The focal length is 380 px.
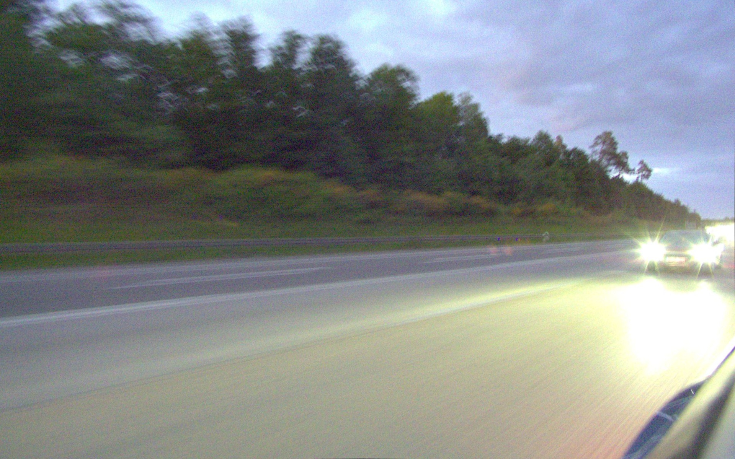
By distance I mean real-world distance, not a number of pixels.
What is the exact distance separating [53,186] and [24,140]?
21.1 ft

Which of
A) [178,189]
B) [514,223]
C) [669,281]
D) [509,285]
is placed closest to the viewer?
[509,285]

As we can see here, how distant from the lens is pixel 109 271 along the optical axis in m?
13.2

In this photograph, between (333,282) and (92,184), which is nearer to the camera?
(333,282)

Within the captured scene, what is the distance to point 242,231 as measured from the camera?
23.0 metres

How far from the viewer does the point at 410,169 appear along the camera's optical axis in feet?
178

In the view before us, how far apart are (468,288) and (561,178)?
265 feet

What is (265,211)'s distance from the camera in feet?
83.6

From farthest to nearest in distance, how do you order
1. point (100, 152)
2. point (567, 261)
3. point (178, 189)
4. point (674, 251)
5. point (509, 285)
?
1. point (100, 152)
2. point (178, 189)
3. point (567, 261)
4. point (674, 251)
5. point (509, 285)

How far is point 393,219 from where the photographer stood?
33.1 meters

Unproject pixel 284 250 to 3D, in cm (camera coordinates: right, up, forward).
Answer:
(-423, -133, 2055)

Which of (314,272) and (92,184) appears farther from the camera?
(92,184)

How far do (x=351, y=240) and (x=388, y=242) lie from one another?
573 cm

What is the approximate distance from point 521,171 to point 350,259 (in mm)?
53712

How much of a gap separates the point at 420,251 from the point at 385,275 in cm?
1259

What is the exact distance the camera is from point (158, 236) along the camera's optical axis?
19.9m

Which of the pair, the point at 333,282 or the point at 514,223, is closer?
the point at 333,282

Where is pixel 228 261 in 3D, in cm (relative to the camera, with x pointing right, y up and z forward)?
(-602, -158, 1706)

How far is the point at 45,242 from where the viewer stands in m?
16.8

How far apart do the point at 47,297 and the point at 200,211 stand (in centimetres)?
1526

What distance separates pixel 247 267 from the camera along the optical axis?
14.5 meters

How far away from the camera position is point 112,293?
847cm

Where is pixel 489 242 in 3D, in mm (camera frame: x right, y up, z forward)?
(11695, -1521, 34981)
